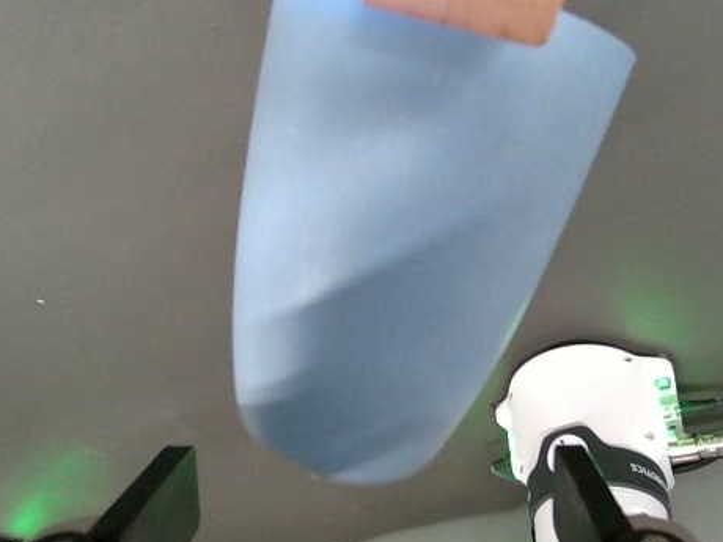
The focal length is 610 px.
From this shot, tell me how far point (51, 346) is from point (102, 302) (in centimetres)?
11.1

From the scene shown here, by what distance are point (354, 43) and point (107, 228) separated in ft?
1.615

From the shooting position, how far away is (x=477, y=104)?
141 mm

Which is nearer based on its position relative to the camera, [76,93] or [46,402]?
[76,93]

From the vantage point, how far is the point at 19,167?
54.0cm

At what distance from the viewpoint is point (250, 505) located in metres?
0.866

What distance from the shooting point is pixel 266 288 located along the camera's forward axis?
0.576 feet

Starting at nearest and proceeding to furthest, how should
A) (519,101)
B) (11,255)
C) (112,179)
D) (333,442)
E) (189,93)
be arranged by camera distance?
(519,101) < (333,442) < (189,93) < (112,179) < (11,255)

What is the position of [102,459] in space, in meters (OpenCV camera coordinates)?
(-0.342, 0.250, 0.835)

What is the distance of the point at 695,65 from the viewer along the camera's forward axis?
15.72 inches

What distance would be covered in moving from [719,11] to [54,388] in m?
0.767

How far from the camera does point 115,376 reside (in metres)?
0.715

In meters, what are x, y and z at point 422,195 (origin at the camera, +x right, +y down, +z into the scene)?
(0.015, -0.019, 0.152)

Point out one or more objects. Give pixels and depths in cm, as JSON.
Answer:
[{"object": "cup", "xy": [407, 203], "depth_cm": 15.3}]

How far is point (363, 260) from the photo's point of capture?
0.162 m

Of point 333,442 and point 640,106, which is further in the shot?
point 640,106

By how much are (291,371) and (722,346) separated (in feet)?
1.722

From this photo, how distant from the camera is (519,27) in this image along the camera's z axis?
0.110 meters
